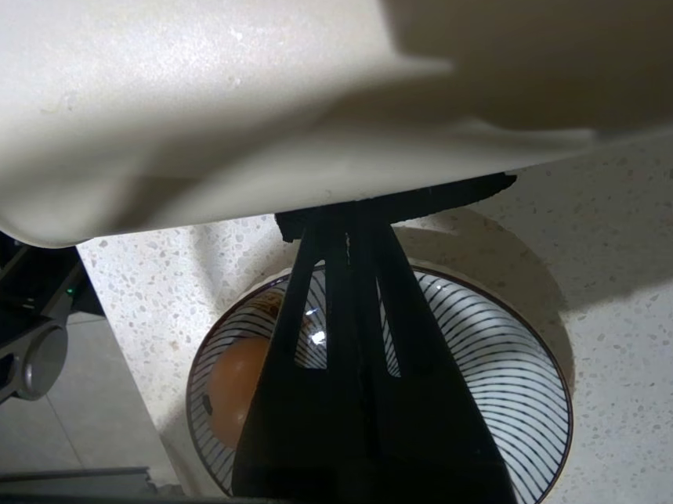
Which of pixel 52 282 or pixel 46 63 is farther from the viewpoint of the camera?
pixel 52 282

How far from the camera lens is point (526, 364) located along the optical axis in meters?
0.22

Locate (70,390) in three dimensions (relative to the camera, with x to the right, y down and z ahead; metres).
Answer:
(-0.701, 0.366, 1.269)

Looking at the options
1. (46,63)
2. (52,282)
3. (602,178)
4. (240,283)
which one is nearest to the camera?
(46,63)

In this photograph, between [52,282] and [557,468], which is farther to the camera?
[52,282]

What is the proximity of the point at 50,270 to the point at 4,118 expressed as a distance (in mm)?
875

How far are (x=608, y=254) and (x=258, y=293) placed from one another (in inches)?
6.15

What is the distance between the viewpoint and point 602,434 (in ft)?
0.89

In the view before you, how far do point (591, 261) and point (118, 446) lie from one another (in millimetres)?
1410

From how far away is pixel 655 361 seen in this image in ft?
0.83

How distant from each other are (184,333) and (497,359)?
15.7 centimetres

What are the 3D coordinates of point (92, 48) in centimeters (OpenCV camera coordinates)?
(-3.0, -2.5, 5.9)

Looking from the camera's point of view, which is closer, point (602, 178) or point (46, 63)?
point (46, 63)

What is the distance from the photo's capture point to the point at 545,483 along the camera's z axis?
237 millimetres

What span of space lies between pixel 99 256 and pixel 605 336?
0.832 ft

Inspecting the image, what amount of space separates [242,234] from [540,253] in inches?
5.40

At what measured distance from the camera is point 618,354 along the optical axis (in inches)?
9.92

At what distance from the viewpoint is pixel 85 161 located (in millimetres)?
67

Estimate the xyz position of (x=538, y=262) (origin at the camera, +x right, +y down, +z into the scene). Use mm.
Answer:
(90, 5, 234)

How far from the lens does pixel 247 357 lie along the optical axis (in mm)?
232

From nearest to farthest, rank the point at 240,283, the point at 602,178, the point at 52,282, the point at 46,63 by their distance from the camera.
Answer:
the point at 46,63 < the point at 602,178 < the point at 240,283 < the point at 52,282

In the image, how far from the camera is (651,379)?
0.26 m

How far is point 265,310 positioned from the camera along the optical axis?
0.24m
